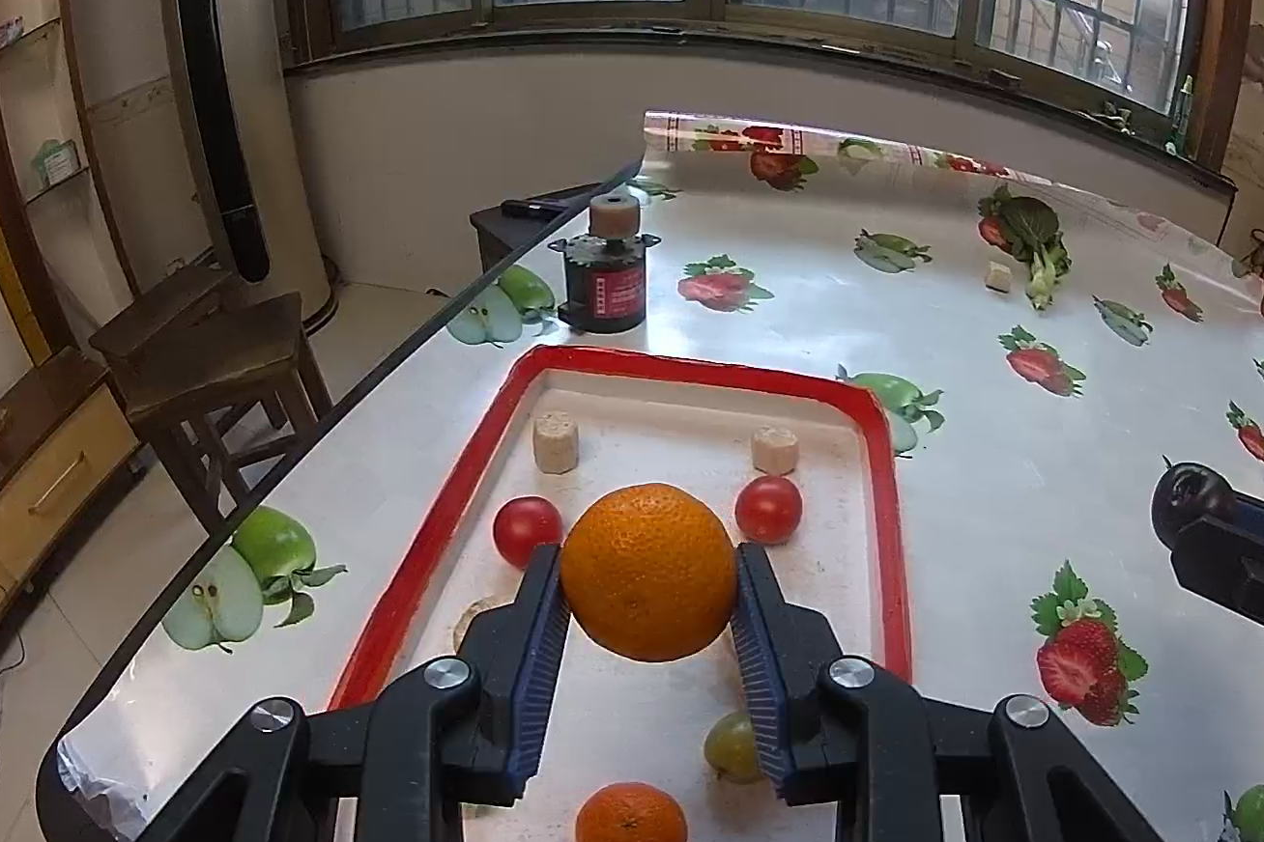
**Question:** Between the fruit-printed cloth at x=1039, y=406 and the wooden stool at x=239, y=359, which is further from where the shot was taken?
1: the fruit-printed cloth
2: the wooden stool
**Answer:** 2

**Question:** Judging by the image, how wide do you think the red tomato at x=770, y=507 is?
1: 1.9 centimetres
2: 5.1 centimetres
3: 3.1 centimetres
**Answer:** 3

**Question:** How much distance separates the camera from the red tomato at x=770, y=507?
1: 99.7 centimetres
2: 26.1 centimetres
3: 40.8 centimetres
4: 63.7 centimetres
**Answer:** 2

